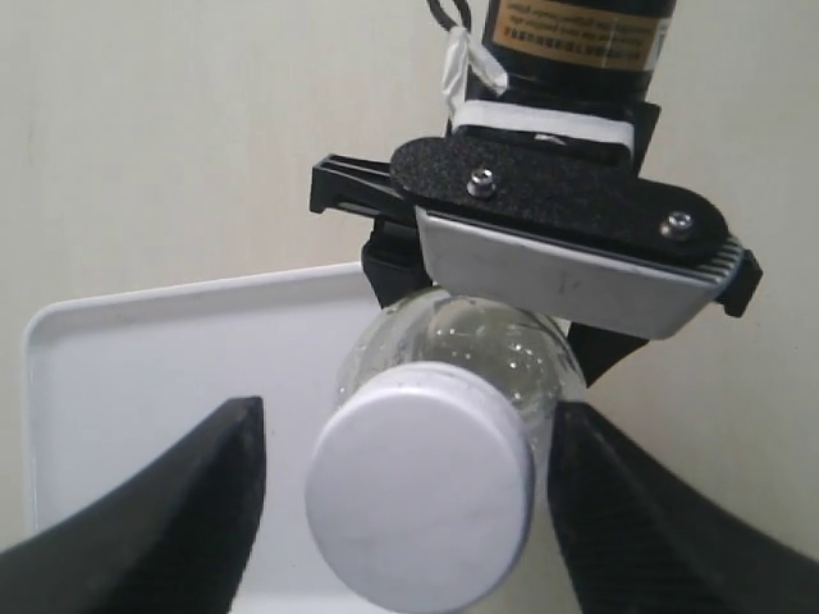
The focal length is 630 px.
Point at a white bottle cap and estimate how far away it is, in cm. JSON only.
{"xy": [422, 473], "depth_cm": 10.9}
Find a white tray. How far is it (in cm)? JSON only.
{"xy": [126, 370], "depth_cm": 39.0}
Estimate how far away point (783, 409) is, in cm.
30.0
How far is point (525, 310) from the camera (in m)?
0.173
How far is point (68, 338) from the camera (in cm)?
40.1
